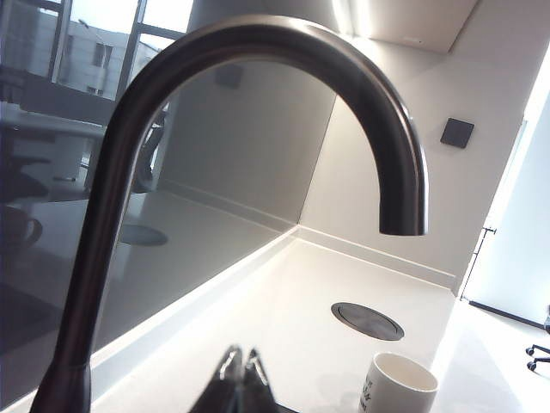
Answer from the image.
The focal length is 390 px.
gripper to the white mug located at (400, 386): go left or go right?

For the white mug located at (400, 386), it's right.

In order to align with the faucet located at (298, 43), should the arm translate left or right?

Right, no doubt.

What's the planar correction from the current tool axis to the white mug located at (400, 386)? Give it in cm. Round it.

It's 15 cm right and 34 cm down in the gripper's frame.

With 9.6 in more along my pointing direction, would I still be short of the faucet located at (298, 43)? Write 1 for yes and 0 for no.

0

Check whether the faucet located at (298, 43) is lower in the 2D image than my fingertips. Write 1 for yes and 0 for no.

0.

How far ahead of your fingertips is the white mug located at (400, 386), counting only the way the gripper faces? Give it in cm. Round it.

25 cm.

